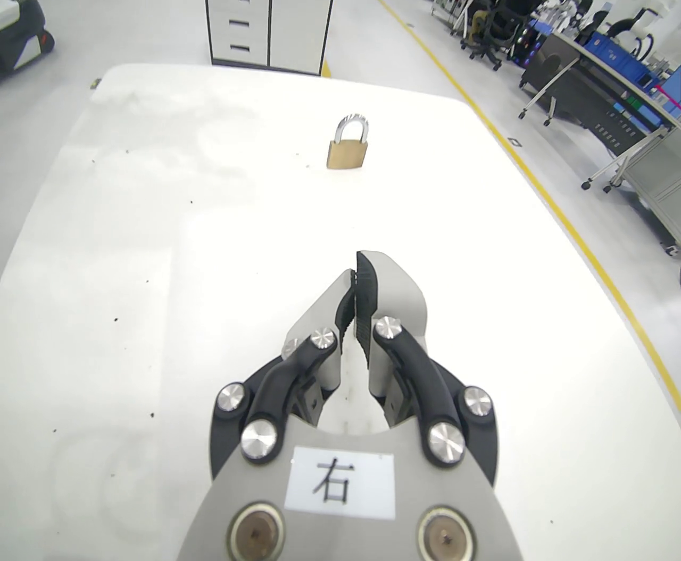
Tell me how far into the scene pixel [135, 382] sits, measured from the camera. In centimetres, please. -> About 15.5 centimetres from the camera.
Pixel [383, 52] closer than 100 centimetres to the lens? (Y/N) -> N
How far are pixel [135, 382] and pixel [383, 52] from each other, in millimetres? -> About 3390 millimetres, straight-line.
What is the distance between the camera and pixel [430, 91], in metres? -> It's 2.279 metres away.
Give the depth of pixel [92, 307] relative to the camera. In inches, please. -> It's about 6.8 inches away.
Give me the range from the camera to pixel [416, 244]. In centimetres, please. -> About 26.6 centimetres.
